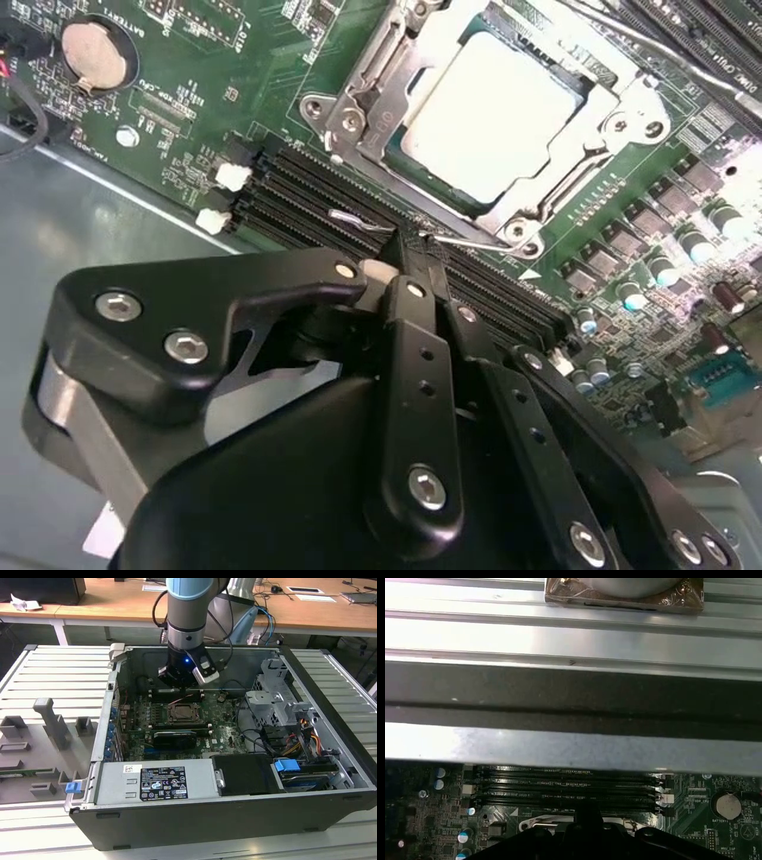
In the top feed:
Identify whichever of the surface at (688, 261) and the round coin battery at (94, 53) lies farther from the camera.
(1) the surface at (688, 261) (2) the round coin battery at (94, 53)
(1) the surface at (688, 261)
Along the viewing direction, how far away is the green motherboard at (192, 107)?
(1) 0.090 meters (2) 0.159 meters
(2) 0.159 meters
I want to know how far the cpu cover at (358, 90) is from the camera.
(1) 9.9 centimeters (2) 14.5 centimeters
(2) 14.5 centimeters
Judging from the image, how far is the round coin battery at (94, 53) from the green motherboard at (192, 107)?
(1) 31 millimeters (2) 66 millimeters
(1) 31 millimeters
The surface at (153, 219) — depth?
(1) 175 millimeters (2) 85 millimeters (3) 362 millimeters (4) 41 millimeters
(1) 175 millimeters
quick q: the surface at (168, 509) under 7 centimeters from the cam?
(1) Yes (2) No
(1) Yes
